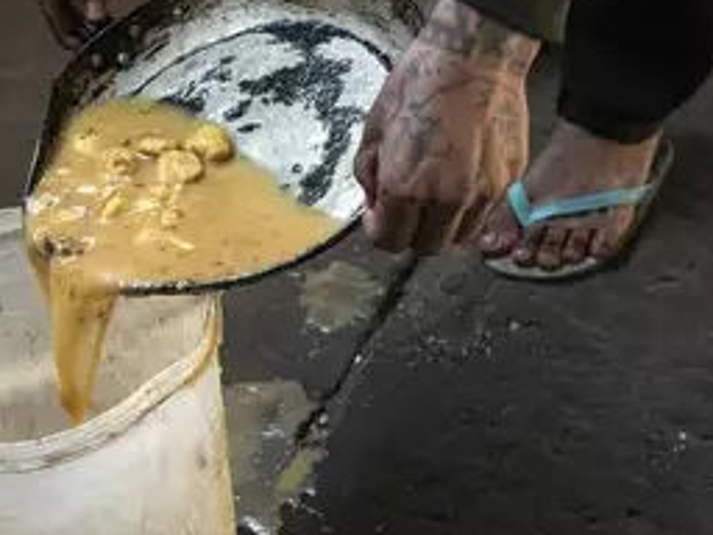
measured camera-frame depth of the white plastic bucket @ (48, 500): 1.86 m.
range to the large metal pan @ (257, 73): 2.08 m.
